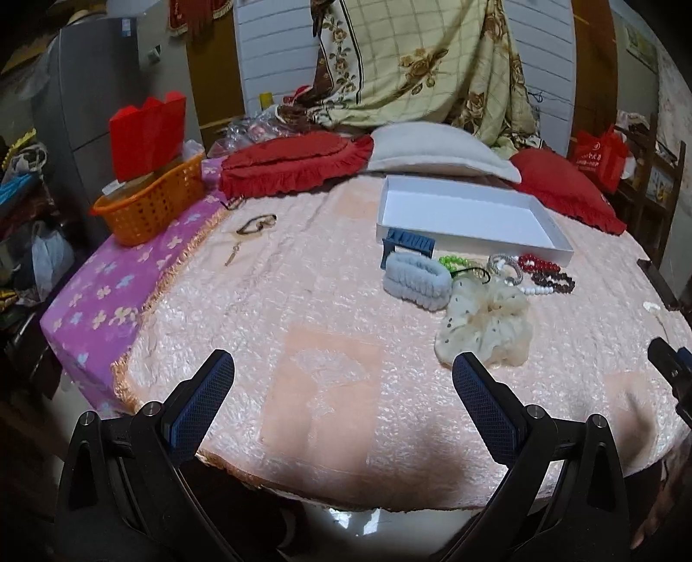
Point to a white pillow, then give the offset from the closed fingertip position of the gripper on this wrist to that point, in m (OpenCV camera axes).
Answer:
[437,149], offset (0.220, -0.343, 0.406)

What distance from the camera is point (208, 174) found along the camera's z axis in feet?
2.361

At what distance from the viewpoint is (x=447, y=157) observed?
0.531m

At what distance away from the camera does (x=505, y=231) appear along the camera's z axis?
15.90 inches

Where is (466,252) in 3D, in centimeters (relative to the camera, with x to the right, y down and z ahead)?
(18.3, -4.5, 36.5)

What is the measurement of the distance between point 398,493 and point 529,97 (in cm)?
151.7

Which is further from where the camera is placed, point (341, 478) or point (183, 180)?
point (183, 180)

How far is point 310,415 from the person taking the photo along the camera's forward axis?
8.22 inches

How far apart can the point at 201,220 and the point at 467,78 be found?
1.089 metres

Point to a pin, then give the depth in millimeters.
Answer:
(255,227), 455 millimeters

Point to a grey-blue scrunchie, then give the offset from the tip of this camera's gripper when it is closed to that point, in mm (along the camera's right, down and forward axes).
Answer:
(418,279), offset (80, -38, 143)

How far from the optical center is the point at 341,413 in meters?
0.210

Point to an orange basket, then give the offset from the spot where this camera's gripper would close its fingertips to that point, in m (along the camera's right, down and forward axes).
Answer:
[152,203], offset (-0.405, -0.203, 0.314)

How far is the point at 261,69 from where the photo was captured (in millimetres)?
999

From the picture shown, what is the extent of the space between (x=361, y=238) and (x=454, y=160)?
33.3cm

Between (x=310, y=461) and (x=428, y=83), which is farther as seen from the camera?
(x=428, y=83)

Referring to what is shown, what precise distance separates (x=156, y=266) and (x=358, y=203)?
397 millimetres

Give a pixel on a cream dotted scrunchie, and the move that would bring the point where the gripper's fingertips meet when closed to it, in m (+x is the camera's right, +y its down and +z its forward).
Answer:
(485, 322), offset (0.140, 0.004, 0.104)

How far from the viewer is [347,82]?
0.943m

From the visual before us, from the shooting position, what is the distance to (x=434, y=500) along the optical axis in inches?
5.68

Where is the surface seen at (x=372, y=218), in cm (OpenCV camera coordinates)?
(5.1, -11.0, 44.8)

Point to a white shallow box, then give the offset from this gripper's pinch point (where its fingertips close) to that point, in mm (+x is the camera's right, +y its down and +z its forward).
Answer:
[459,212], offset (219, -167, 326)

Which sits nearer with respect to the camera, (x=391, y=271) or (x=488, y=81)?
(x=391, y=271)
